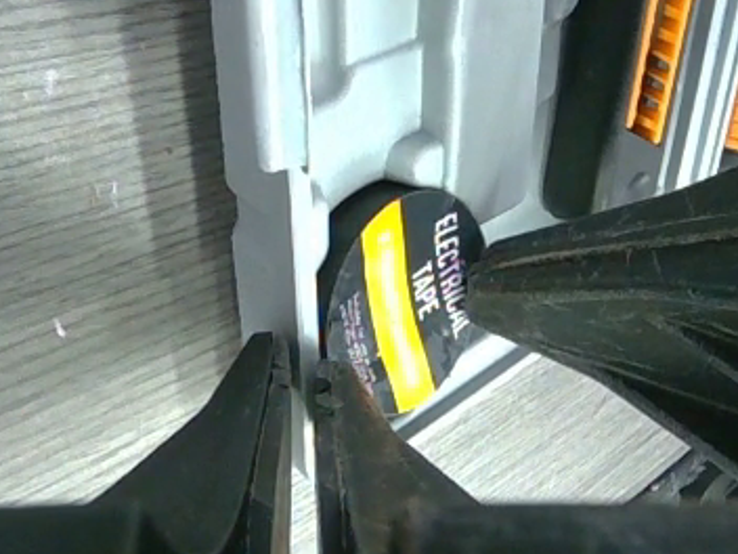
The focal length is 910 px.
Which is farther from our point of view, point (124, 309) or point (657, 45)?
point (657, 45)

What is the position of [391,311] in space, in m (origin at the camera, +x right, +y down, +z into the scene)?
(0.004, 0.006, 0.161)

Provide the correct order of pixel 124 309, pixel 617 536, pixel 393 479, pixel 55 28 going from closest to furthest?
pixel 617 536 → pixel 393 479 → pixel 55 28 → pixel 124 309

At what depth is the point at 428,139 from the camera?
0.516ft

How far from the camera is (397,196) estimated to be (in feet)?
0.501

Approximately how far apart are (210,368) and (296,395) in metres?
0.024

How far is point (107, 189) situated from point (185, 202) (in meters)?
0.015

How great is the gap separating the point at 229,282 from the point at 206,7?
49 mm

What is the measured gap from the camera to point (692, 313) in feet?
0.478

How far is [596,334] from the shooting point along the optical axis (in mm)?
163

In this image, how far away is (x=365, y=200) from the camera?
15.2 centimetres

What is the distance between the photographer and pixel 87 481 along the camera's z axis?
0.507 feet

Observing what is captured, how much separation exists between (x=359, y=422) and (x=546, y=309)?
0.065 m

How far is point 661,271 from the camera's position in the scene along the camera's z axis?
142 millimetres

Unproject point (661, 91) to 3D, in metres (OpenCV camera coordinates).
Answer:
(0.061, -0.039, 0.192)

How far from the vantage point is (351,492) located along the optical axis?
0.087 meters

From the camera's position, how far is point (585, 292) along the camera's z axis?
153 millimetres

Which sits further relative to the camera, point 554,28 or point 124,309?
point 554,28

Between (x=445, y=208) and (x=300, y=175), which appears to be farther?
(x=445, y=208)

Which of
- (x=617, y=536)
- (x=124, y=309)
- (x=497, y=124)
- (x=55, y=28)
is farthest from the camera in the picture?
(x=497, y=124)

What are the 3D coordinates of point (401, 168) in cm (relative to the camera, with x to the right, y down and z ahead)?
(0.5, -1.9, 15.6)

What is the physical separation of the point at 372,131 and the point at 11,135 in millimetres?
58

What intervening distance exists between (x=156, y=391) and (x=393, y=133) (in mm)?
61
